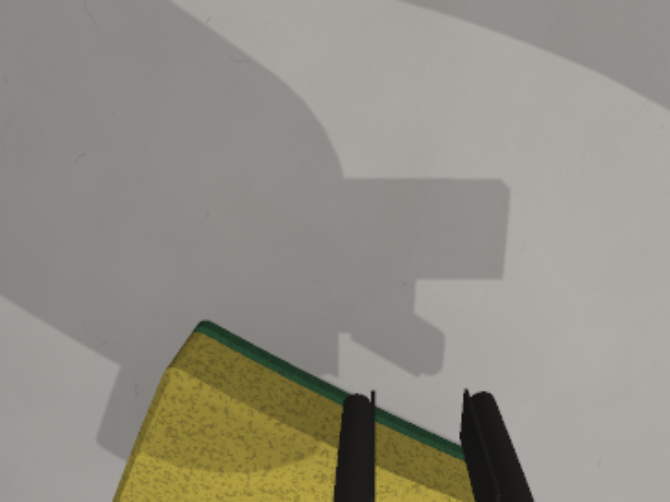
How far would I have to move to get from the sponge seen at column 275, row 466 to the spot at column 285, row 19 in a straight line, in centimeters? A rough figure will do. Best guess: 10 cm.
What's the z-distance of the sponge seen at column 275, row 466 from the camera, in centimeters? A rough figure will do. 11 cm, roughly.
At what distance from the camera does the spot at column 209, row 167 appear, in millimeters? About 115 mm.
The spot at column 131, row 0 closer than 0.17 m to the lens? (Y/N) Y.
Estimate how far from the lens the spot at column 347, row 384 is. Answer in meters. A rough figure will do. Around 0.13 m.
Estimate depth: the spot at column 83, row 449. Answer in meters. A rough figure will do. Approximately 0.15 m.
